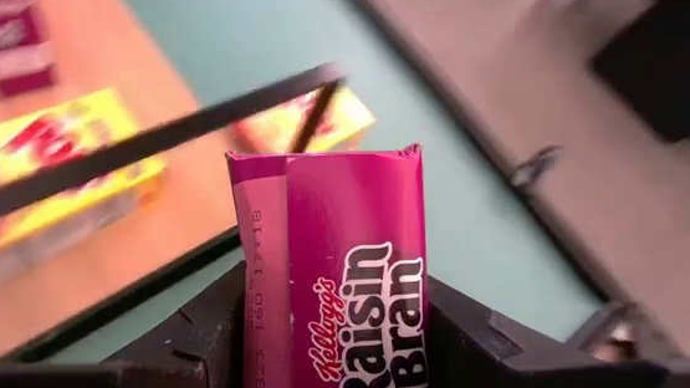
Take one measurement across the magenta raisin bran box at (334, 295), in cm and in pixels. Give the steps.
Real size ≈ 3.5 cm
Edge pixels: (246, 300), (426, 291)
Size in the image = sqrt((426 - 246)^2 + (300 - 291)^2) = 180 px
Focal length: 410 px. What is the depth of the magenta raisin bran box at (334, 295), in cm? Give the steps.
Distance from the camera = focal length * real size / size in the image = 410 * 3.5 / 180 = 8.0 cm
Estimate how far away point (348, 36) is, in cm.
46.6
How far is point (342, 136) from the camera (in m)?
0.343
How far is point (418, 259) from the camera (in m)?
0.078
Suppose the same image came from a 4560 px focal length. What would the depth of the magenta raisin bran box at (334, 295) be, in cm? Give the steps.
Distance from the camera = focal length * real size / size in the image = 4560 * 3.5 / 180 = 88.7 cm
